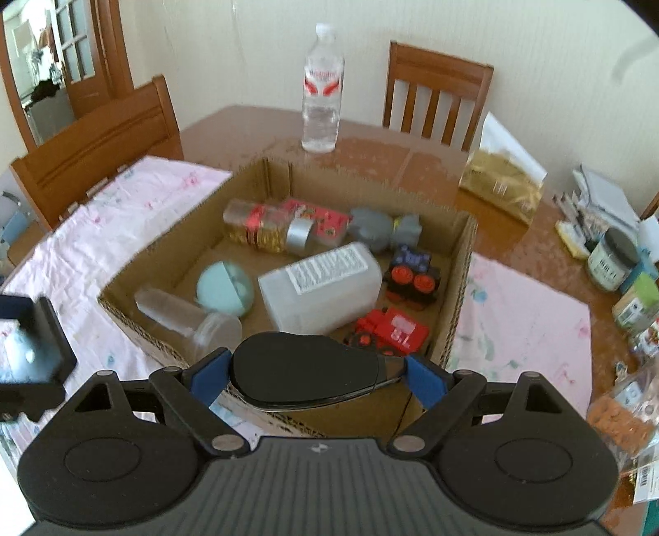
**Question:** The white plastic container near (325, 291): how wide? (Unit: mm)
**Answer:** around 58 millimetres

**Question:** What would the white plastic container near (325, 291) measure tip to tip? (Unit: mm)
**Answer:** around 83 millimetres

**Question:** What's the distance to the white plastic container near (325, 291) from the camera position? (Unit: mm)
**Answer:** around 206 millimetres

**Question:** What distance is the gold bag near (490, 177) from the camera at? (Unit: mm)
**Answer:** around 383 millimetres

